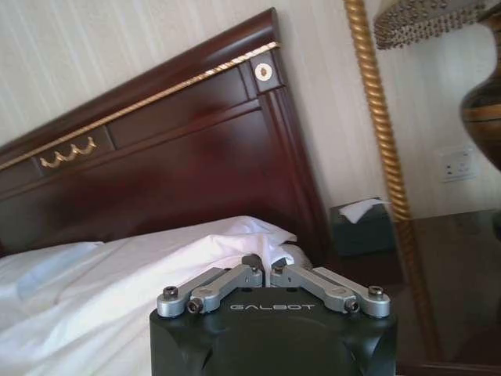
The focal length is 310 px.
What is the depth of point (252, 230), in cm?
83.4
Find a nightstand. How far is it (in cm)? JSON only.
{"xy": [446, 289], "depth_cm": 55.7}
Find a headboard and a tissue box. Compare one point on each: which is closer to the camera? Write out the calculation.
Headboard: pixel (157, 156), depth ≈ 106.8 cm
Tissue box: pixel (360, 227), depth ≈ 67.8 cm
Depths: 67.8 < 106.8
Closer to the camera: tissue box
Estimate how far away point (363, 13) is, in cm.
72.8
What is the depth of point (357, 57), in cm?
76.3
